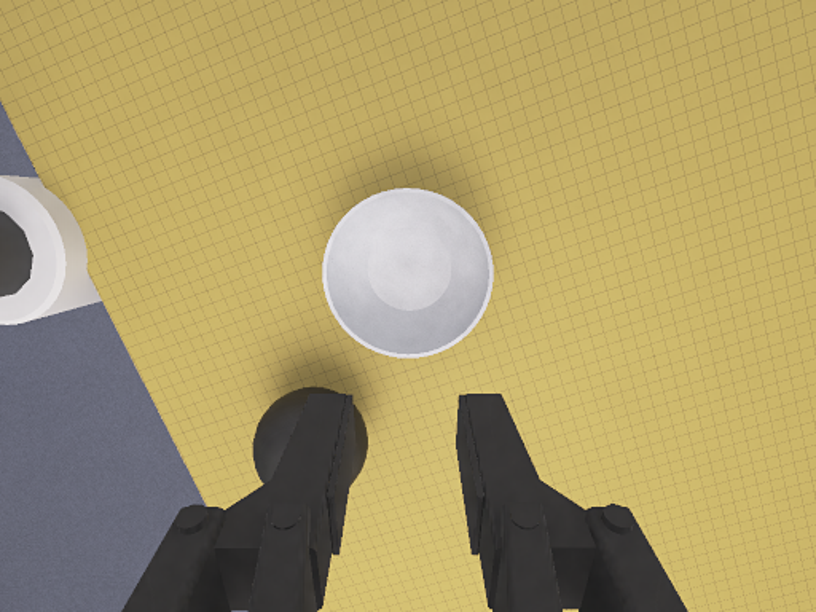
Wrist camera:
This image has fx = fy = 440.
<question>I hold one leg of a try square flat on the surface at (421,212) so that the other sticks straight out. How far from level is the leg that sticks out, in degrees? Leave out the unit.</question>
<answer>39</answer>
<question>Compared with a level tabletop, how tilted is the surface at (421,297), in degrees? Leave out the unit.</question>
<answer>0</answer>
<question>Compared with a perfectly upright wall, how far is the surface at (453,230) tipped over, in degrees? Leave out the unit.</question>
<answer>38</answer>
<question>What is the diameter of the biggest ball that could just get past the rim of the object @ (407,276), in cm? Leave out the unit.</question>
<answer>8.8</answer>
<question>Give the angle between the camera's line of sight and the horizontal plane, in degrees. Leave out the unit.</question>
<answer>78</answer>
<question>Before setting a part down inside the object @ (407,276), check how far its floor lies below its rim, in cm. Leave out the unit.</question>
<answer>2.9</answer>
